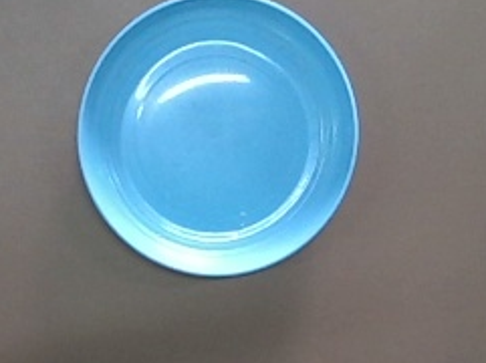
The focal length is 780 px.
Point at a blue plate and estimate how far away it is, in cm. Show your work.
Location: (218, 128)
Edges: (79, 134), (357, 134)
Size in the image = 357 - 79 = 278 px
Actual size: about 19.8 cm
Depth = focal length * actual size / size in the image = 780 * 19.8 / 278 = 55.6 cm
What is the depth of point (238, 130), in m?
0.571
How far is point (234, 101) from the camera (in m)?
0.568
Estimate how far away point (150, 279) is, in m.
0.592
